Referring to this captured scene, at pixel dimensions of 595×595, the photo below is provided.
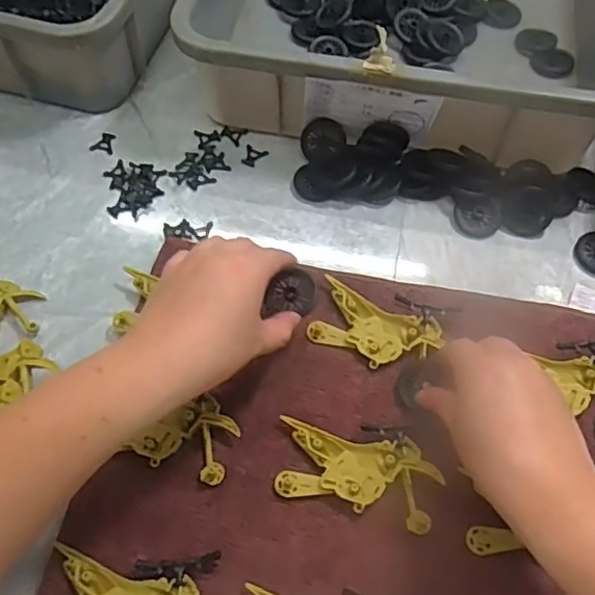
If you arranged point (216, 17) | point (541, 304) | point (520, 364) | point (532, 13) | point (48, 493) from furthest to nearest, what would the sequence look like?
point (532, 13)
point (216, 17)
point (541, 304)
point (520, 364)
point (48, 493)

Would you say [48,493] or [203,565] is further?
[203,565]

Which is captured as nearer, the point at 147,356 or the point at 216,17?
the point at 147,356

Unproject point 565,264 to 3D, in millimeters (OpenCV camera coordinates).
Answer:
(210, -26, 487)

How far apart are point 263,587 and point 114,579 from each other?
8.7 centimetres

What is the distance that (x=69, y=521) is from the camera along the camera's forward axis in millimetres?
386

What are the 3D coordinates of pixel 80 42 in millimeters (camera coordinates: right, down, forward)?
(-168, -197, 480)

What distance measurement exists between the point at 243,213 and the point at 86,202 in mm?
130

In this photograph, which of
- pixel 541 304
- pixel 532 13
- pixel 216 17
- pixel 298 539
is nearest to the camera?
pixel 298 539

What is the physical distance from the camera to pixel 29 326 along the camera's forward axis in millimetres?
444

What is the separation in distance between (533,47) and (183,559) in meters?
0.550

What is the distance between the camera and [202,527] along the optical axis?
385mm

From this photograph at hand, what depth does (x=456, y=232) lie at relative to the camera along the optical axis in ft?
1.653

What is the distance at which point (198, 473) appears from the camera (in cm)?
40.0

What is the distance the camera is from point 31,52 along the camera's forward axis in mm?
503

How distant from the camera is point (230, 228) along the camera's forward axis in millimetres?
503

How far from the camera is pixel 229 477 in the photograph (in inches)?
15.72

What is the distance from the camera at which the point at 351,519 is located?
0.387 metres

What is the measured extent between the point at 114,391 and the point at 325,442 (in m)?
0.153

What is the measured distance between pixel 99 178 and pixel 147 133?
6.2 centimetres

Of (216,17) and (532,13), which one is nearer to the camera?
(216,17)

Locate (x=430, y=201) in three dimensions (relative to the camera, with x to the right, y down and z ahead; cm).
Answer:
(11.1, -8.0, 51.9)

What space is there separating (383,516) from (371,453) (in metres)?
0.039
